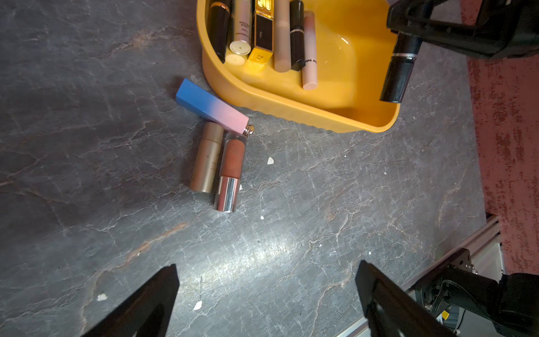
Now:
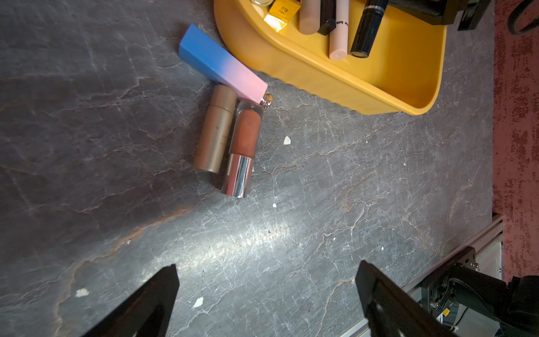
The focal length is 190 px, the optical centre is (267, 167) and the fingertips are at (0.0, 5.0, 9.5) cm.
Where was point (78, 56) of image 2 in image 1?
[100, 111]
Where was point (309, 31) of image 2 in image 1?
[283, 69]
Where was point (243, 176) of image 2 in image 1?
[231, 195]
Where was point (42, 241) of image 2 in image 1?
[72, 255]
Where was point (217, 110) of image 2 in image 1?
[207, 142]
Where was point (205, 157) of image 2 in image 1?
[199, 180]
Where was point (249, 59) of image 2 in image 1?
[232, 99]
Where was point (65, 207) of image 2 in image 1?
[89, 227]
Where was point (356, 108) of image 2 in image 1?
[331, 129]
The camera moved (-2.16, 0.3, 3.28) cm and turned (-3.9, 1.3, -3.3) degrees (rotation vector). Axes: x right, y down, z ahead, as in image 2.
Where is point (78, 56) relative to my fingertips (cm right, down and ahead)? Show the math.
Same point in image 1: (100, 111)
Lens distortion: small, but non-square pixels can throw off triangulation
Estimated depth ~ 12.4 cm
Right of the camera ~ -12.4 cm
Down from the camera ~ -6.8 cm
From the fingertips = (right, down, depth) - fingertips = (-12.4, -6.8, 12.4) - (0.0, 5.0, 9.5) = (-12.4, -11.8, 2.9) cm
Would the fingertips close on that exact spot? no
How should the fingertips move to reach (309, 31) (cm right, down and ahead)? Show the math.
Same point in image 1: (283, 69)
Lens distortion: small
Corrected for the turn = (283, 69) rotated by (3.9, -1.3, 3.3) degrees = (285, 53)
Parallax in x = 285 - 309 = -24 px
Pixels from centre = 285 - 267 = 18 px
Depth = (focal length * move right - pixels from centre * move ahead) / parallax = (190 * (-2.16) - 18 * 3.28) / (-24) = (-410.4 - 59.04) / (-24) = -469.44 / (-24) = 19.6 cm
Right of the camera ~ 4.4 cm
Down from the camera ~ -13.2 cm
From the fingertips = (right, down, depth) - fingertips = (4.4, -13.2, 19.6) - (0.0, 5.0, 9.5) = (4.4, -18.2, 10.1) cm
Would the fingertips close on that exact spot? no
